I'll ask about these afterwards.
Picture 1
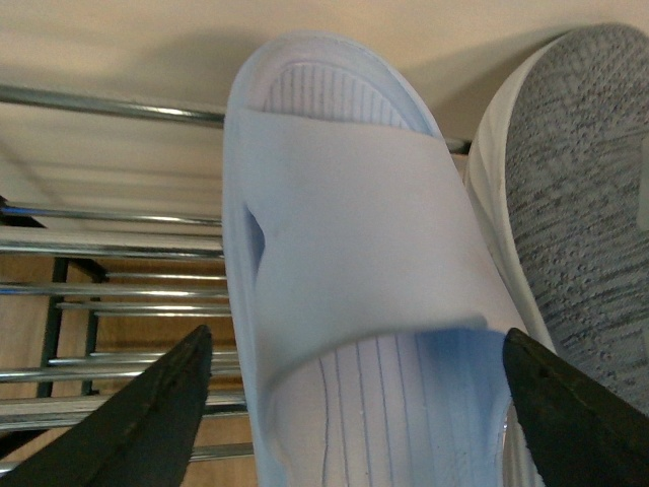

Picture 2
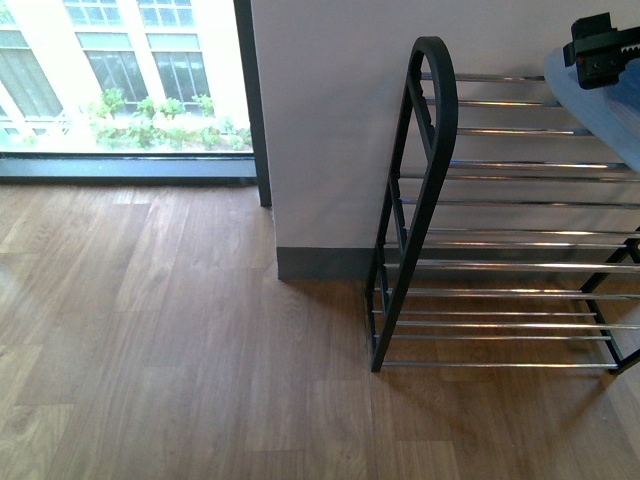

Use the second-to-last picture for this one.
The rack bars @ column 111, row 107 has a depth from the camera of 15.6 centimeters.
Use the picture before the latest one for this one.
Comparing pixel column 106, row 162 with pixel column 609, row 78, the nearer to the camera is pixel column 609, row 78.
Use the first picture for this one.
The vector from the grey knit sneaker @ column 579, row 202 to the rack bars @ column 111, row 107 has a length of 18.5 centimeters.
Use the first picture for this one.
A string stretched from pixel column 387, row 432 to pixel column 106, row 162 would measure 29.1 centimeters.
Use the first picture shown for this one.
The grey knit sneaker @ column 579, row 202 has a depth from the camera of 15.5 centimeters.
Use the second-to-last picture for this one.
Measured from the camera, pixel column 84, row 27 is 17.9 centimeters away.
